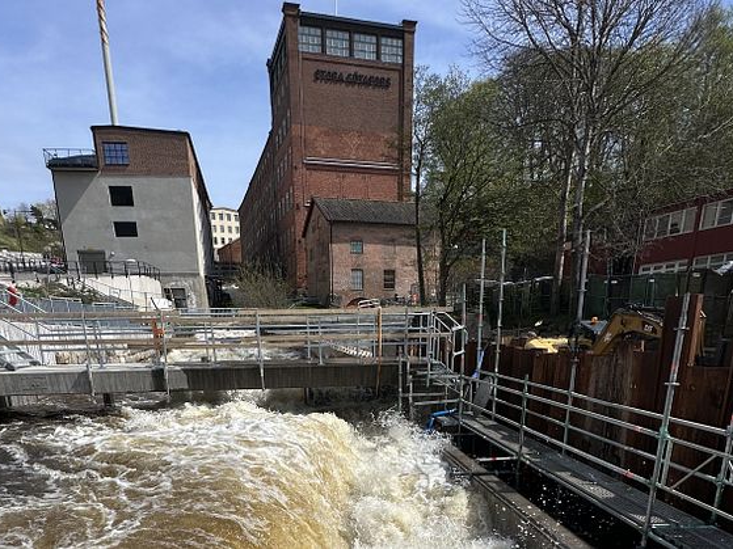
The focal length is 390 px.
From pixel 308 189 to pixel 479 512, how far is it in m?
34.7

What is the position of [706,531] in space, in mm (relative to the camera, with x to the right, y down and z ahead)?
(3617, 2750, 4359)

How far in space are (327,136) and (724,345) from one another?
3624cm

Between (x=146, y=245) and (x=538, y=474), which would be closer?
(x=538, y=474)

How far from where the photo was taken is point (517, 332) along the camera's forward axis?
1591 centimetres

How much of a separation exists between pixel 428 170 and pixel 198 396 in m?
19.5

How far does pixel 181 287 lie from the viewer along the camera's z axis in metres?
33.9

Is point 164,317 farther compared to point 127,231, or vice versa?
point 127,231

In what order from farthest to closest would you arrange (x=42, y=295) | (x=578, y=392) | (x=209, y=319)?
(x=42, y=295)
(x=209, y=319)
(x=578, y=392)

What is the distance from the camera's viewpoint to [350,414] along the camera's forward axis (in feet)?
34.7

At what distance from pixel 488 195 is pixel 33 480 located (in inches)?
928

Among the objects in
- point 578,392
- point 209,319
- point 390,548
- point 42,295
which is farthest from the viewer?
point 42,295

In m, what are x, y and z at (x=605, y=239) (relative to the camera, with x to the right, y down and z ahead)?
(12.61, -1.90, 21.36)

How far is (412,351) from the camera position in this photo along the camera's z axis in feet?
37.1

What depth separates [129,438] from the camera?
769 centimetres

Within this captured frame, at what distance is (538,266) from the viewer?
98.6ft

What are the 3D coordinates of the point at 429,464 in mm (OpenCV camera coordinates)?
(1114, 3444, 7099)

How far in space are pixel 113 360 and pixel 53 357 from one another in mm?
2217

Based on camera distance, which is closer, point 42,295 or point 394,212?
point 42,295

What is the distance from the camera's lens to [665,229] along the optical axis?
25.2 metres

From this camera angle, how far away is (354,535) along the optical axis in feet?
18.1

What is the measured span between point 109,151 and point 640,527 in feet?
131

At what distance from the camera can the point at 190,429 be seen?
8153mm
